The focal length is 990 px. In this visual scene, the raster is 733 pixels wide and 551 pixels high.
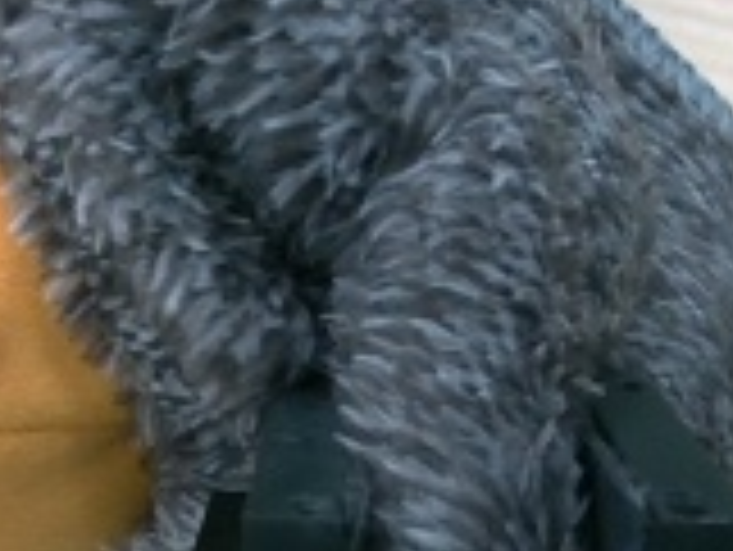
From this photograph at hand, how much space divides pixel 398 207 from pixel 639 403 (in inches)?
1.12

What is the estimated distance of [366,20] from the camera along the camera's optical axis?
0.092 m

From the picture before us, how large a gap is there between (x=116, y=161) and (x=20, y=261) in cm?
1.3

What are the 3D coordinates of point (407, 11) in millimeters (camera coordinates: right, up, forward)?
(4, 24, 95)

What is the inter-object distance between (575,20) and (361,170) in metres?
0.032

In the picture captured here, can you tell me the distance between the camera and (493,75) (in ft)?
0.309

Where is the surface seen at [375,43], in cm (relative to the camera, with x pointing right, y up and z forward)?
(0.1, 2.1, 9.2)

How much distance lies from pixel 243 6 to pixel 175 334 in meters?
0.030

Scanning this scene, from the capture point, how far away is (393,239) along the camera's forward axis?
88 mm

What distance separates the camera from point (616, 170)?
0.097 m

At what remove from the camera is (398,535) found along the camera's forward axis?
77 millimetres

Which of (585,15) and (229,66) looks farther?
(585,15)

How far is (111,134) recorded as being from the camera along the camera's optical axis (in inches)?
3.42

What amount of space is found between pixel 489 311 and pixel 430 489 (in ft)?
0.053

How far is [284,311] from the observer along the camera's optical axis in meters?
0.091

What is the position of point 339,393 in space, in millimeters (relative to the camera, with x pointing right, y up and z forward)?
(-2, -10, 86)

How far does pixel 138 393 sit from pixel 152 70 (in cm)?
2.9

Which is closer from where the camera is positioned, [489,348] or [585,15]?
[489,348]

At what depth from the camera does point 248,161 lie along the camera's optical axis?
0.295 feet

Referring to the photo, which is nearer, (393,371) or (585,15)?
(393,371)

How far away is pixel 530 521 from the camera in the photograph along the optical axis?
0.258 feet
